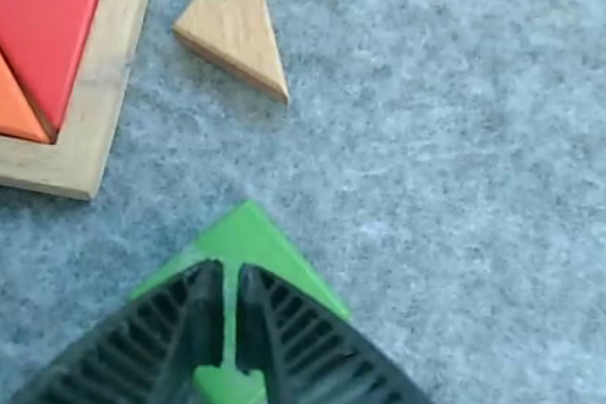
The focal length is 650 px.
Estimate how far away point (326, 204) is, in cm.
15.7
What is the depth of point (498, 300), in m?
0.15
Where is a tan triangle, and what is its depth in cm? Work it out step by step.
Pixel: (226, 26)
Opposite edges: (180, 39), (269, 17)
Span in the image = √((269 - 180)² + (39 - 17)²) = 92 px
Real span ≈ 2.3 cm
Depth = focal length · real span / span in the image = 650 · 2.3 / 92 = 16.2 cm
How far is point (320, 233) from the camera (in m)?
0.15
